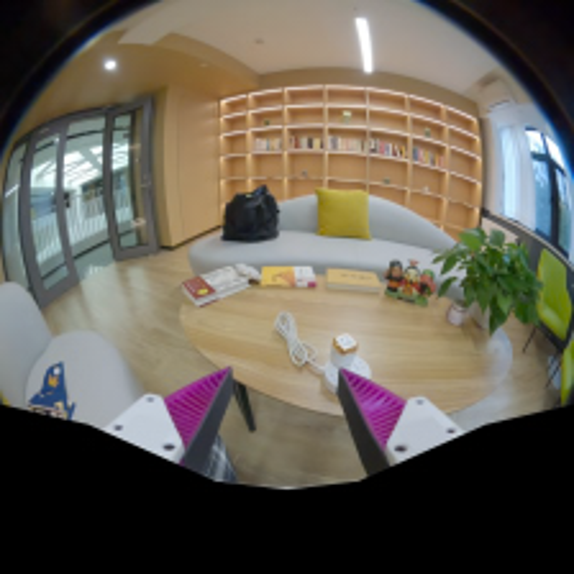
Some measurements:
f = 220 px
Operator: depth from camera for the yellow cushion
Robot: 1.52 m.
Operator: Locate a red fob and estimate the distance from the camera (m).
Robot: I don't see the red fob anywhere in the frame.
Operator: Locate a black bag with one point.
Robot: (x=252, y=216)
